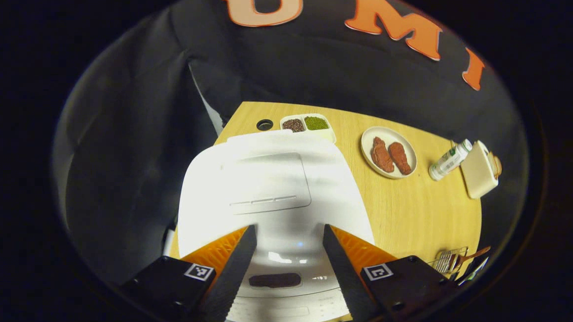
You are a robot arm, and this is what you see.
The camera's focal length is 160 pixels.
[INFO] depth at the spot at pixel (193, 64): 568 millimetres
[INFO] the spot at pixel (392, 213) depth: 326 millimetres
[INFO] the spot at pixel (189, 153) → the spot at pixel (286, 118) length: 694 millimetres
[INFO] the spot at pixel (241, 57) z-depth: 532 millimetres
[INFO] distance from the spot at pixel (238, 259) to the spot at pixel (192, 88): 938 millimetres
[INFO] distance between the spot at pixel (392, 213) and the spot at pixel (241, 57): 848 millimetres
